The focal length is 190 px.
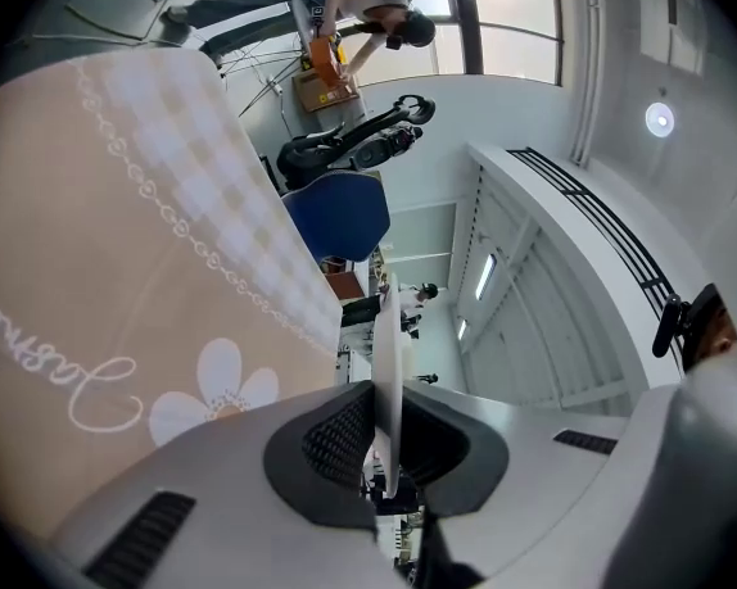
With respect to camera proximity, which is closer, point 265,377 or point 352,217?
point 265,377

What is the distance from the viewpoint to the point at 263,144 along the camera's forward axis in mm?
1133

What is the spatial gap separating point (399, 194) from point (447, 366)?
4380 mm

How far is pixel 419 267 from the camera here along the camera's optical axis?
208.51 inches

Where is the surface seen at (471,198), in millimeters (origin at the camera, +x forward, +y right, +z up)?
(3375, 2101, 1960)

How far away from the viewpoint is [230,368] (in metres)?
0.182

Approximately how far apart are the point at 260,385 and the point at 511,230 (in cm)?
329.9

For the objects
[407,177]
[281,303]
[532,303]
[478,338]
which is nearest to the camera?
[281,303]

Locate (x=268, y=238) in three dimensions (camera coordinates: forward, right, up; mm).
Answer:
(275, -155, 87)

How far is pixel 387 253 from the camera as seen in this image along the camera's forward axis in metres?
4.931

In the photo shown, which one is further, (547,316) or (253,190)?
(547,316)

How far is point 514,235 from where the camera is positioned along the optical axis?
7.636 ft

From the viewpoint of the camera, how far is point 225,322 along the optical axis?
7.36 inches

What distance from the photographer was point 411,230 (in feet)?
13.929

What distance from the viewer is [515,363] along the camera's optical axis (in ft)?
8.675

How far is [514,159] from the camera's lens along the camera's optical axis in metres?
1.961

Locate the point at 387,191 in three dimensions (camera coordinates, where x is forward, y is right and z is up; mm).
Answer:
(3442, 352, 1991)

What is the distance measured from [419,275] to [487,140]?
149.61 inches

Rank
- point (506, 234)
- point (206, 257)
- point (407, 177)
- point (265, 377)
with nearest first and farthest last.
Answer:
point (206, 257) → point (265, 377) → point (506, 234) → point (407, 177)

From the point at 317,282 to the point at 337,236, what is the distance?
0.534 metres

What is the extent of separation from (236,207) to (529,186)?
102.86 inches

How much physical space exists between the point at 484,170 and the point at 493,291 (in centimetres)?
222.9

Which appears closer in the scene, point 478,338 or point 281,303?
point 281,303
